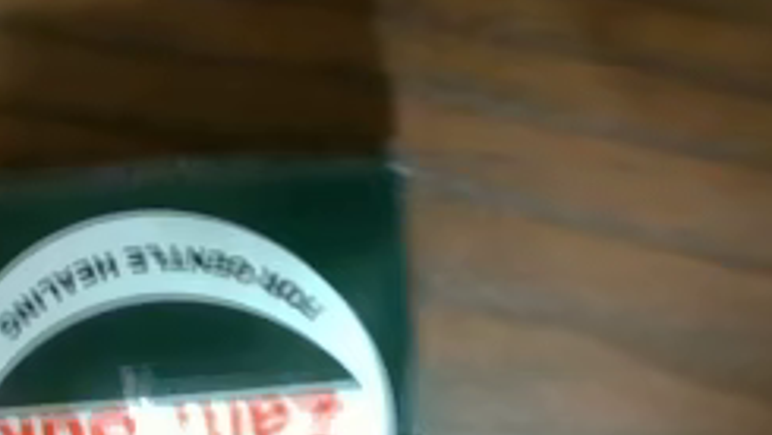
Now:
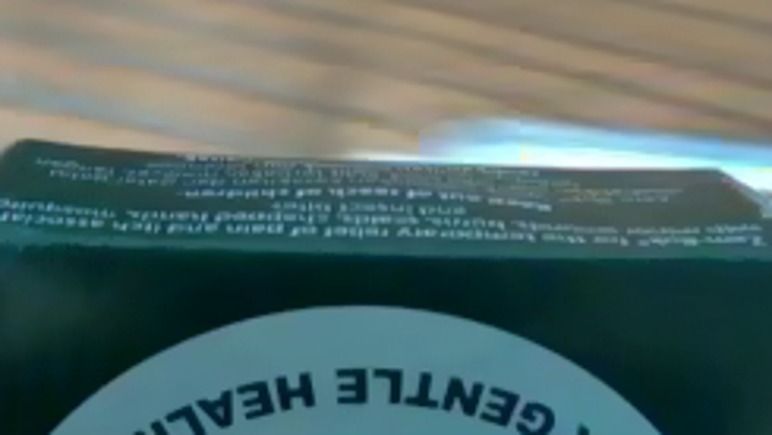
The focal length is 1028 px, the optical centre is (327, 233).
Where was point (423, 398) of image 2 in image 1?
moved
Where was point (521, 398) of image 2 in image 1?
moved
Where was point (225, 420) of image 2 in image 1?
moved
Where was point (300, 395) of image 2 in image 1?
moved
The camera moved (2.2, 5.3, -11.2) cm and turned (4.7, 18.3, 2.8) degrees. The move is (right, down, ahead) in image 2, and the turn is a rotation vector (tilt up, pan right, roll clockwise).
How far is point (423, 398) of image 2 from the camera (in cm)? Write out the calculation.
In image 1: it moved, so can't triangulate
Estimated depth ≈ 6.9 cm
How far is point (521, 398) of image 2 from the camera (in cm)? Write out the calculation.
In image 1: it moved, so can't triangulate
Estimated depth ≈ 6.9 cm
